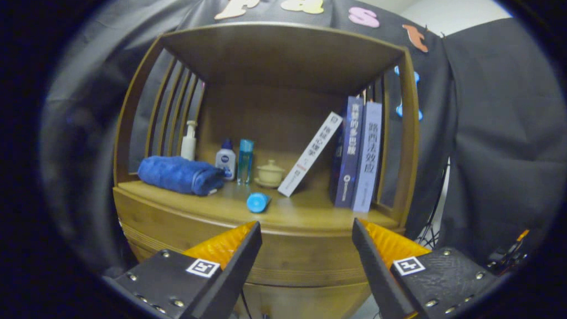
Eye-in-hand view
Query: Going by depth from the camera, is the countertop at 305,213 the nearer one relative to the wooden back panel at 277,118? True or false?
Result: true
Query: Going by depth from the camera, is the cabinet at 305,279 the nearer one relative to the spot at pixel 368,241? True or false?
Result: false
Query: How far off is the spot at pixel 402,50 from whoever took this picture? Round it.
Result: Somewhere near 24 cm.
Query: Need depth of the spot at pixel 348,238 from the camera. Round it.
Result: 22 cm or so.
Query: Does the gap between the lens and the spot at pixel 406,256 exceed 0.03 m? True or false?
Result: true
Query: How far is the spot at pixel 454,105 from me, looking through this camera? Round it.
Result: The depth is 63 cm.
